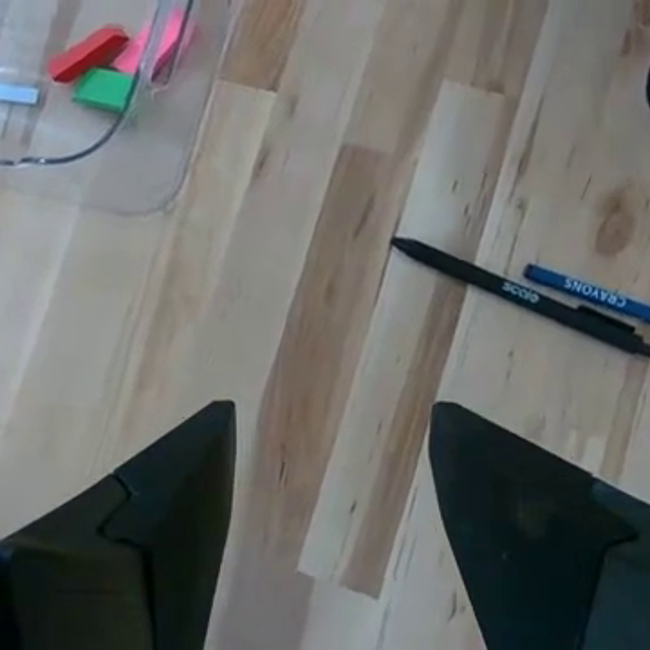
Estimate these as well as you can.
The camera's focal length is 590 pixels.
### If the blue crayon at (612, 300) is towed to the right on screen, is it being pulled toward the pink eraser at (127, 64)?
no

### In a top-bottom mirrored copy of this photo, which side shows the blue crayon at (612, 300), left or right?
right

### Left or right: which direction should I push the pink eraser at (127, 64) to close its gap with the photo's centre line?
right

